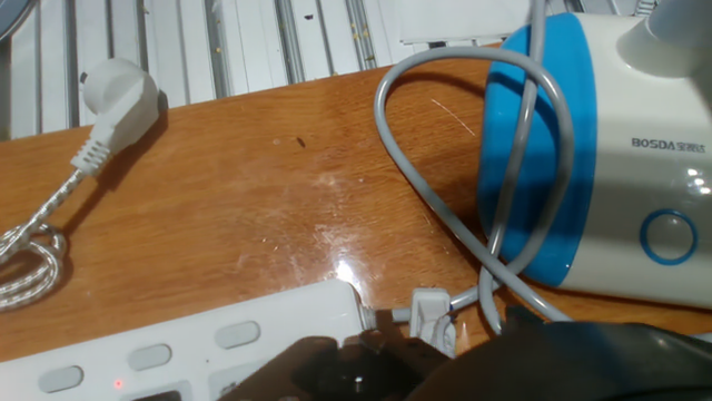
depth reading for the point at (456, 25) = 318 mm.
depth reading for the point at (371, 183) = 288 mm.
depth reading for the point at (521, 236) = 250 mm.
